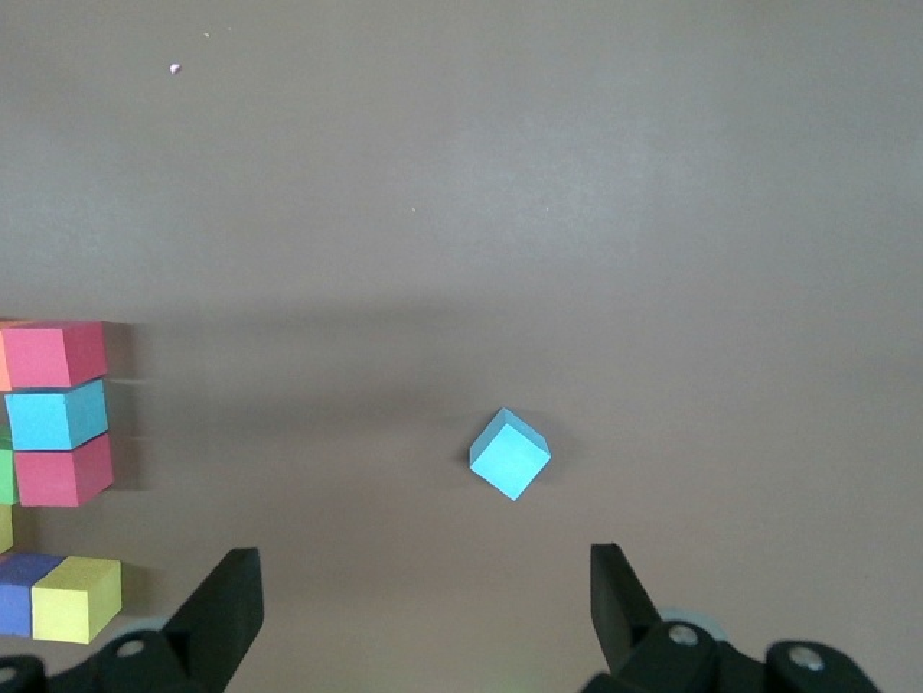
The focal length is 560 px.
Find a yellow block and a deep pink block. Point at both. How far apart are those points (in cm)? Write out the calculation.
Yellow block: at (78, 598), depth ~ 59.5 cm
Deep pink block: at (55, 480), depth ~ 56.5 cm
Offset across the image ~ 13.4 cm
Depth offset = 59.5 - 56.5 = 3.0 cm
Distance = sqrt(offset across the image**2 + depth offset**2) = sqrt(13.4**2 + 3.0**2) = 13.7 cm
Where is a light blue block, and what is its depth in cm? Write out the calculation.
Pixel: (511, 454)
Edge pixels: (482, 433), (535, 476)
Apparent size = sqrt((535 - 482)**2 + (476 - 433)**2) = 68 px
Actual size ~ 6.9 cm
Depth = focal length * actual size / apparent size = 560 * 6.9 / 68 = 56.8 cm
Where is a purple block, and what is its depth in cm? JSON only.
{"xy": [23, 569], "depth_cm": 61.9}
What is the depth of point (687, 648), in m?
0.100
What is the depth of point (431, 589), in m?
0.653
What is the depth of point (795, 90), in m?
0.549
